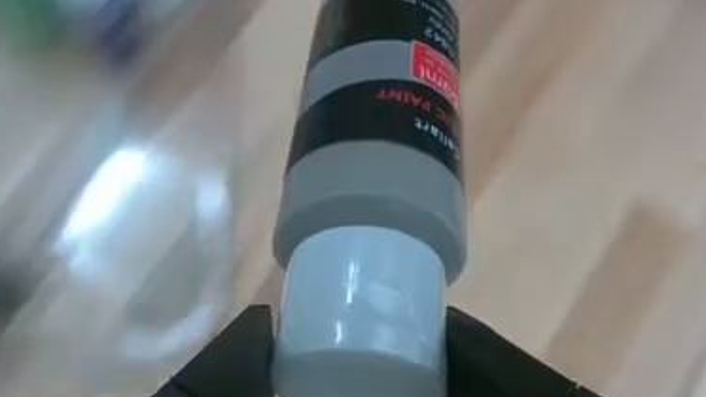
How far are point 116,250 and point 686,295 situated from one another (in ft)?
1.169

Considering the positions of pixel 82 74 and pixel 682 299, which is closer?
pixel 82 74

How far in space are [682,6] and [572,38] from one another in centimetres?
9.0

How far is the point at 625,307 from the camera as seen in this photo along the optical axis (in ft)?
1.300

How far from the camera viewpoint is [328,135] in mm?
109

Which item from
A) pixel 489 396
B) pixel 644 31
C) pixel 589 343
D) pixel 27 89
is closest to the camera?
pixel 489 396

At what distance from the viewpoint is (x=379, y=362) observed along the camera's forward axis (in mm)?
87

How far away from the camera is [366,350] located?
8.6 cm

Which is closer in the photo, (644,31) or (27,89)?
(27,89)

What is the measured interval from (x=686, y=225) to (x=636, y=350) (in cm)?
9.0

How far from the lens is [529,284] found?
0.383m

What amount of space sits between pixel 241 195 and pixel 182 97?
6.6 centimetres

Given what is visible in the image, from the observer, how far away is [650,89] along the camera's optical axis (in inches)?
16.66

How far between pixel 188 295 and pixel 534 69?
0.259m

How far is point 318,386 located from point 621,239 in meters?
0.359

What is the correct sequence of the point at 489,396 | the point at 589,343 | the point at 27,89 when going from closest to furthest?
the point at 489,396 < the point at 27,89 < the point at 589,343

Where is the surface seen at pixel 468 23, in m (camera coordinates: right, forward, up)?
(0.072, 0.398, 0.110)

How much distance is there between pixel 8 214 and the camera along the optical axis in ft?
1.041

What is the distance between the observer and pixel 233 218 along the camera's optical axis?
346 mm

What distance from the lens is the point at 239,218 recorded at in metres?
0.347

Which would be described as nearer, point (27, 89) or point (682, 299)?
point (27, 89)

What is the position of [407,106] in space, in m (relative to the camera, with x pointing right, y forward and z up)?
(0.009, 0.111, 0.016)

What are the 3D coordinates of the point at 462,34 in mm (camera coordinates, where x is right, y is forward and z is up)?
(68, 396, 103)
